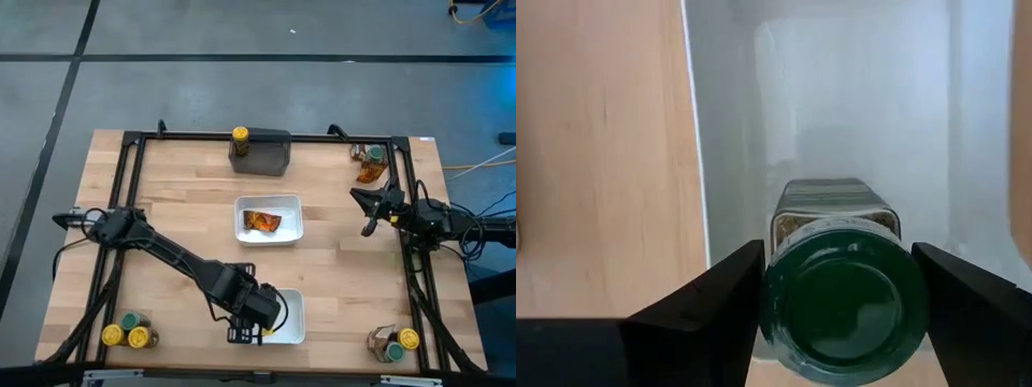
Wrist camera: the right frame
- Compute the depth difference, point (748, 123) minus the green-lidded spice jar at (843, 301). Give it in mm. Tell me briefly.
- Approximately 132 mm.
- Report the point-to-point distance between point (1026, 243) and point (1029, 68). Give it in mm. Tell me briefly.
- Just about 108 mm.
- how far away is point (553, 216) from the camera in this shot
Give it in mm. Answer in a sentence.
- It's roughly 229 mm from the lens.
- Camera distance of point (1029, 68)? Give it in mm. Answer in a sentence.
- The camera is 197 mm from point (1029, 68).
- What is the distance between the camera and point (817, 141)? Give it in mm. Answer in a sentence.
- I'd estimate 210 mm.
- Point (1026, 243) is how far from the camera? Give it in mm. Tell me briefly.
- Close to 210 mm.
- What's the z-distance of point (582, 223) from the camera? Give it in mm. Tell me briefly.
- About 229 mm from the camera.
